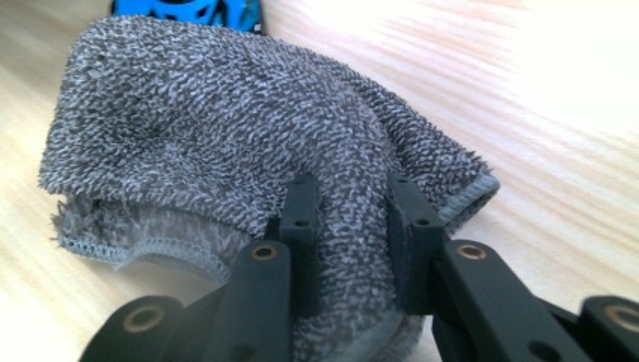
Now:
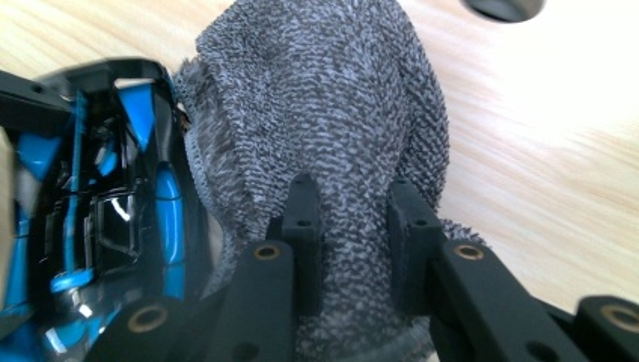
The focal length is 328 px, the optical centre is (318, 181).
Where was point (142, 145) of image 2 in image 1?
out of view
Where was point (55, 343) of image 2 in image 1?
out of view
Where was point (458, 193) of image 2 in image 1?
out of view
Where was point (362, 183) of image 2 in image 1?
moved
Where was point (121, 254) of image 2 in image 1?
out of view
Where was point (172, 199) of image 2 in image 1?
out of view
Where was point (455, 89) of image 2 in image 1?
out of view
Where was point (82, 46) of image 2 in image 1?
out of view
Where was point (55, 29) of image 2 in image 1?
out of view
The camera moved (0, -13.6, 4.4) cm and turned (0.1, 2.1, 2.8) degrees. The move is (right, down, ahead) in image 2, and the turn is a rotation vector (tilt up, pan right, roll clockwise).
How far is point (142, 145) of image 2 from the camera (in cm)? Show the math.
Same point in image 1: out of view, so can't triangulate
Estimated depth ≈ 12.4 cm
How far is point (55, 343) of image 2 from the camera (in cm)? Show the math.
Same point in image 1: out of view, so can't triangulate
Estimated depth ≈ 10.1 cm
